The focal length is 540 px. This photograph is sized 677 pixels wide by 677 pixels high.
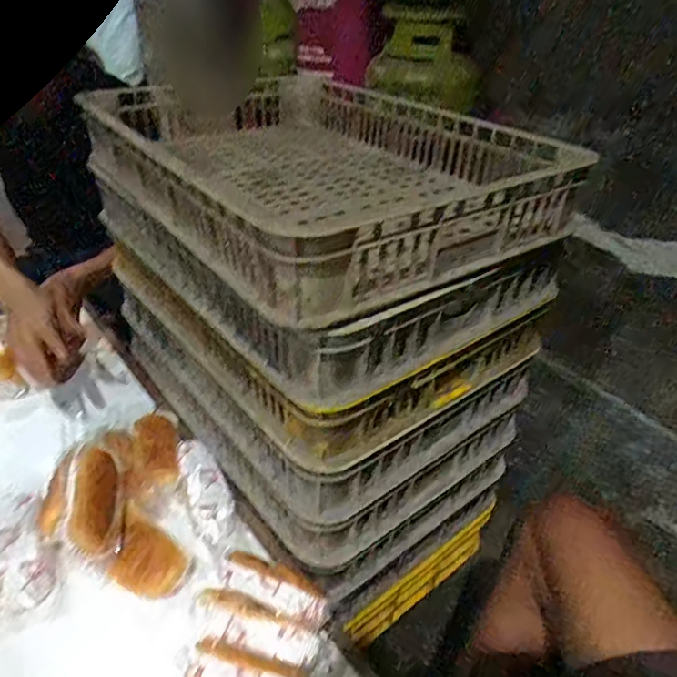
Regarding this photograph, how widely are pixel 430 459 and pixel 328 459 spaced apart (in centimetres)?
19.3

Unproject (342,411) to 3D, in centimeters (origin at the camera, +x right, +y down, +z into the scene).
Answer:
(0.4, 7.0, 51.6)

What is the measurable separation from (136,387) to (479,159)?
0.677 meters

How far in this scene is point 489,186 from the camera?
0.703 meters

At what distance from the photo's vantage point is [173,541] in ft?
2.216

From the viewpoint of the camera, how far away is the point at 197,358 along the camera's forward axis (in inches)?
27.45

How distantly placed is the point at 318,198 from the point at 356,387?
0.268m

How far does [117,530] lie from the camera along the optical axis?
65.5cm

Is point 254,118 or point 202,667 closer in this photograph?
point 202,667

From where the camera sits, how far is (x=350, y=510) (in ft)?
2.040

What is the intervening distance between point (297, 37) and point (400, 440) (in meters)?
1.112

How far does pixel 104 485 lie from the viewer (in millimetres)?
679

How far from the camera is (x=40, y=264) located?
1.236 m

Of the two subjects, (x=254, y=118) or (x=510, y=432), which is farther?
(x=254, y=118)

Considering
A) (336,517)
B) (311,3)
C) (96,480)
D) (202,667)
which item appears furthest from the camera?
(311,3)

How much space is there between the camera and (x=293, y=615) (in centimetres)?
58.3

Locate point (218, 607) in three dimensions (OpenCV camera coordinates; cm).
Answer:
(-12.8, 28.8, 57.6)

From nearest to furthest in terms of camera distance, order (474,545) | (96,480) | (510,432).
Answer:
(96,480) < (510,432) < (474,545)

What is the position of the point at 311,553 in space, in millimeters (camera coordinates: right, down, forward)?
(-32, 258, 645)

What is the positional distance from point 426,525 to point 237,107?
2.498 feet

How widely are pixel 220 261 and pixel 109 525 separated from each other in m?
0.374

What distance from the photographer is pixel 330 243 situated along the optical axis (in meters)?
0.408

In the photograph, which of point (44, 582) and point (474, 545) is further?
point (474, 545)
